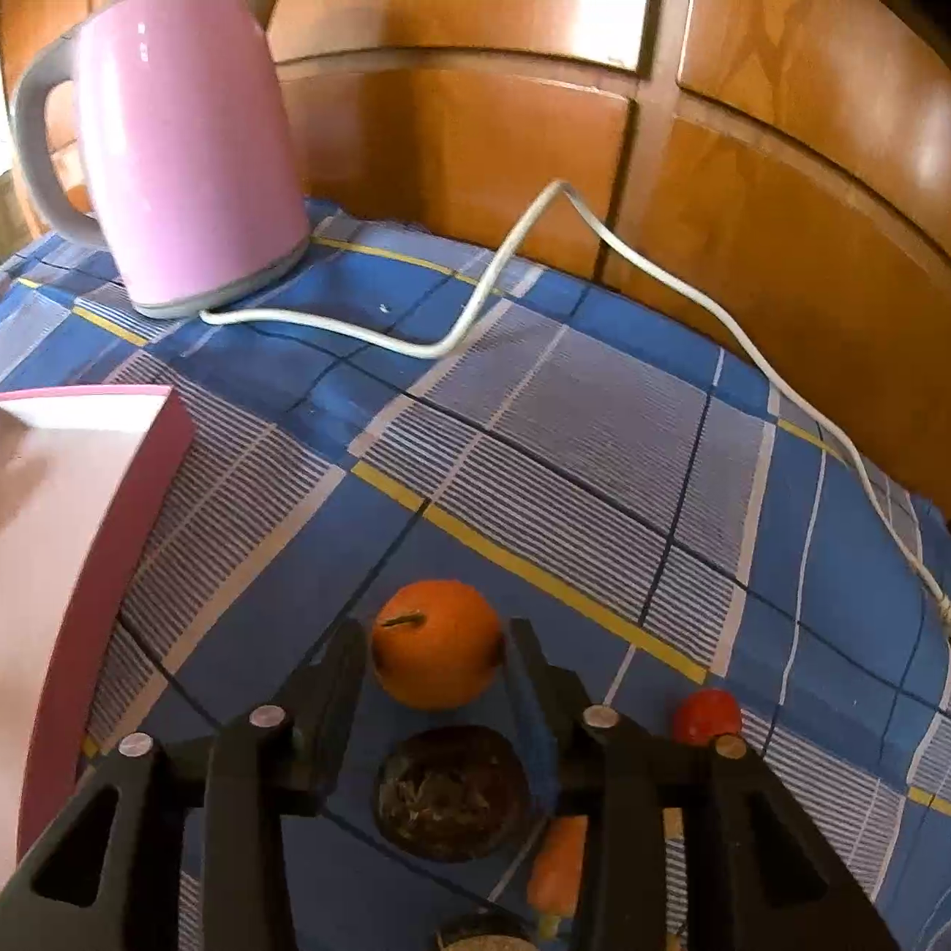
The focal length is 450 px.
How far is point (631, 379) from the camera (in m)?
0.218
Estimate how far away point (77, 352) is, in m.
0.236
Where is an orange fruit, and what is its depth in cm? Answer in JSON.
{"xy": [436, 641], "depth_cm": 11.4}
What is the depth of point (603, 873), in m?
0.043
